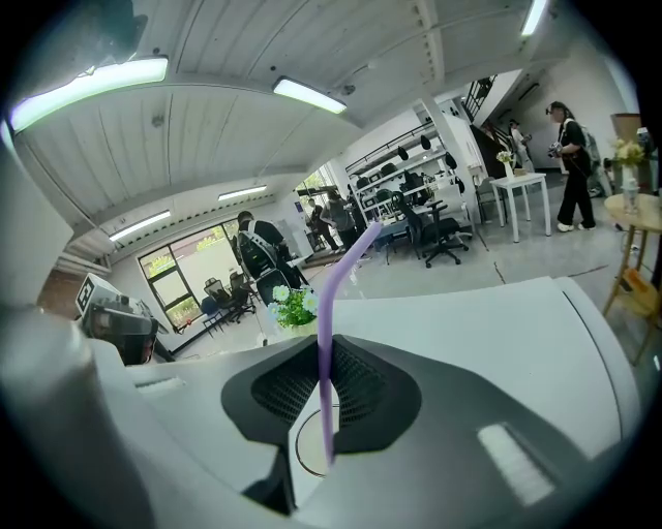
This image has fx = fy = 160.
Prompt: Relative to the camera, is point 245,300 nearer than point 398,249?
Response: No.

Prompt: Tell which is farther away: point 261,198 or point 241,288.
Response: Point 261,198.

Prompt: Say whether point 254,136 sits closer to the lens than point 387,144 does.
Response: Yes.

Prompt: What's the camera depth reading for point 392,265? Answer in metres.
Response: 2.48 meters.

